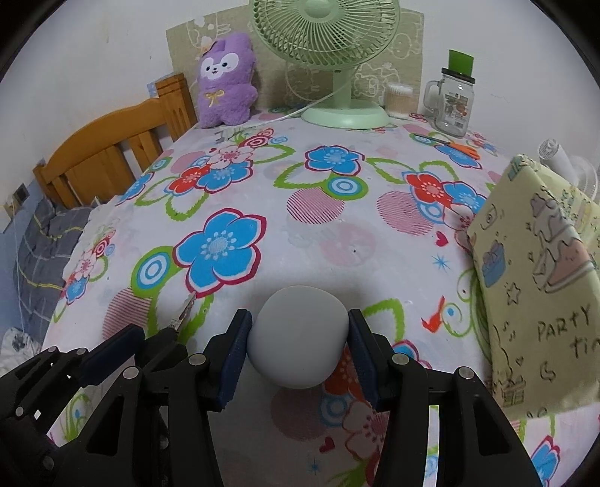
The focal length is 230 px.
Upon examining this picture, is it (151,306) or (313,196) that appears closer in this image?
(151,306)

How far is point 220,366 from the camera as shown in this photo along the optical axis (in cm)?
7.3

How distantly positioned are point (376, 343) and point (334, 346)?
0.068 feet

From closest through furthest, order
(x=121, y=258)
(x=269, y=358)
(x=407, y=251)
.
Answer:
(x=269, y=358) < (x=407, y=251) < (x=121, y=258)

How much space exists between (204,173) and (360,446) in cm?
32.3

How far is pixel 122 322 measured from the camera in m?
0.144

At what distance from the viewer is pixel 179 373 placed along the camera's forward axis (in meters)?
0.066

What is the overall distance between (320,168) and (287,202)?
0.238 ft

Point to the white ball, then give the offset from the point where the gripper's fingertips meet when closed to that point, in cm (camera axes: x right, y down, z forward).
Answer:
[297, 337], offset (-0.1, 0.1, -2.7)

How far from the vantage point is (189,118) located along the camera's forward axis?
449 millimetres

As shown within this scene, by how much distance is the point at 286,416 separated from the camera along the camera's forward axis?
4.13 inches

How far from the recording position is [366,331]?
0.312ft

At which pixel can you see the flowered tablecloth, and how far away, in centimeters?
[323, 232], 18.8 centimeters

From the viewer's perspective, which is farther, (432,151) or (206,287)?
(432,151)

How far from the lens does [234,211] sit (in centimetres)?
21.6

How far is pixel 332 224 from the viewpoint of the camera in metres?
0.193

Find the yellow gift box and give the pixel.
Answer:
(540,285)

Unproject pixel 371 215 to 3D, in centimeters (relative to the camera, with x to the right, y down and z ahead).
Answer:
(6.6, -3.7, 19.9)

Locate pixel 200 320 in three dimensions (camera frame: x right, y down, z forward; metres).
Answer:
(-0.068, 0.044, 0.146)

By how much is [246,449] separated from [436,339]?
0.133 m
